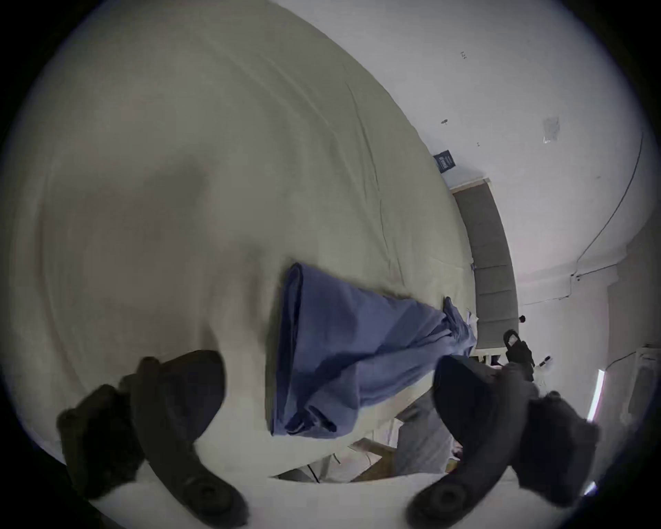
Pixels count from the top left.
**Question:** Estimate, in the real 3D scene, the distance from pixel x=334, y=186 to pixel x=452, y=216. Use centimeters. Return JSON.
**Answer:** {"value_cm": 90.0}

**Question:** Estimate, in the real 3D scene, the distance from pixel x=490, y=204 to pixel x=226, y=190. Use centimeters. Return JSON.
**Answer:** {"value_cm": 149.9}

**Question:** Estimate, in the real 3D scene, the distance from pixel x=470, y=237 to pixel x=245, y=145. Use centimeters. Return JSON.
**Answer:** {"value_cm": 134.2}

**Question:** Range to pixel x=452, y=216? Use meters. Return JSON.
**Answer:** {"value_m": 0.836}

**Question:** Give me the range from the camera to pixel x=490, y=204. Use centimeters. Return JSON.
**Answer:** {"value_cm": 99.9}

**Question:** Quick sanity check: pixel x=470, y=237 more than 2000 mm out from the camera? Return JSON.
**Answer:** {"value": false}

